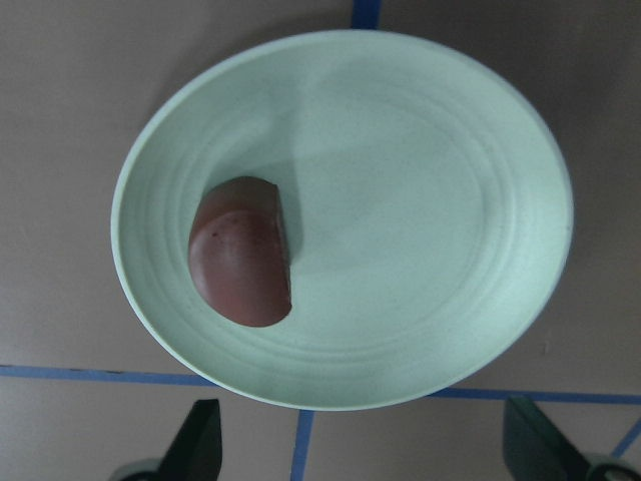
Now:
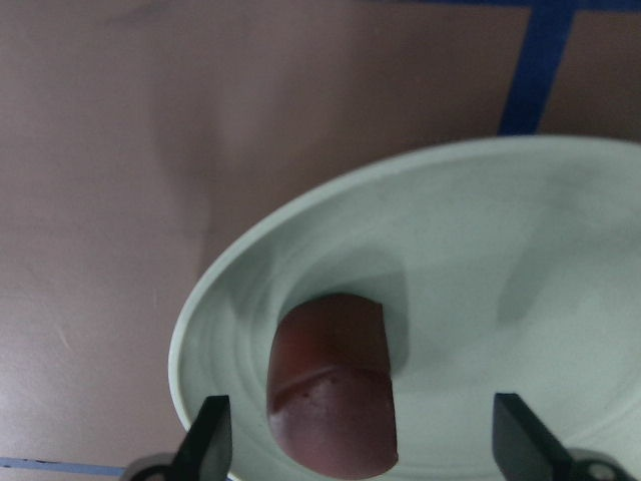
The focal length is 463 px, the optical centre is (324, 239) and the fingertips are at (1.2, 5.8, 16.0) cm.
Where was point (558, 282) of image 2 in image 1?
[405, 169]
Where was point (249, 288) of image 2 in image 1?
[175, 172]
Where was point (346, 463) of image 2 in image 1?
[248, 299]
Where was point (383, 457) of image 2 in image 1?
[277, 298]
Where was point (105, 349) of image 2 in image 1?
[59, 237]
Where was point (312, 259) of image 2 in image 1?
[223, 148]
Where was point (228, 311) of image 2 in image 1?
[159, 191]
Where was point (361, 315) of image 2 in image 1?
[259, 187]
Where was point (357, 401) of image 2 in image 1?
[252, 241]
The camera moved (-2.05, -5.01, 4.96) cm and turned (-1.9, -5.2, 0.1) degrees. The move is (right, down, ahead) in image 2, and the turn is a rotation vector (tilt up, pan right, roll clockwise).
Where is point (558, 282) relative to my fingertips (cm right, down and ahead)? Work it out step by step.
Match in image 1: (405, 169)
Lens distortion: small
Without the rotation = (405, 169) rotated by (1.9, 5.2, -0.1) degrees = (450, 151)
Disparity in y = 151 - 282 = -131 px
Pixels from centre = 151 - 239 = -88 px
Depth = (focal length · move down - pixels from centre · move ahead) / disparity = (463 · (-5.01) - (-88) · 4.96) / (-131) = (-2319.63 - (-436.48)) / (-131) = -1883.15 / (-131) = 14.4 cm
Right of the camera = (x - centre x) · depth / focal length = (558 - 324) · 14.4 / 463 = 7.3 cm
Down from the camera = (y - centre y) · depth / focal length = (282 - 239) · 14.4 / 463 = 1.3 cm
Offset = (right, down, depth) - fingertips = (7.3, 1.3, 14.4) - (1.2, 5.8, 16.0) = (6.1, -4.5, -1.6) cm
Between the fingers? no
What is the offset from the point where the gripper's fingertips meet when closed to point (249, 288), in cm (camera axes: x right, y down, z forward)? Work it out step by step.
Match in image 1: (175, 172)
Lens distortion: small
Without the rotation = (175, 172) rotated by (1.9, 5.2, -0.1) degrees = (219, 158)
Disparity in y = 158 - 288 = -130 px
Pixels from centre = 158 - 239 = -81 px
Depth = (focal length · move down - pixels from centre · move ahead) / disparity = (463 · (-5.01) - (-81) · 4.96) / (-130) = (-2319.63 - (-401.76)) / (-130) = -1917.87 / (-130) = 14.8 cm
Right of the camera = (x - centre x) · depth / focal length = (249 - 324) · 14.8 / 463 = -2.4 cm
Down from the camera = (y - centre y) · depth / focal length = (288 - 239) · 14.8 / 463 = 1.6 cm
Offset = (right, down, depth) - fingertips = (-2.4, 1.6, 14.8) - (1.2, 5.8, 16.0) = (-3.6, -4.2, -1.2) cm
Between the fingers? no
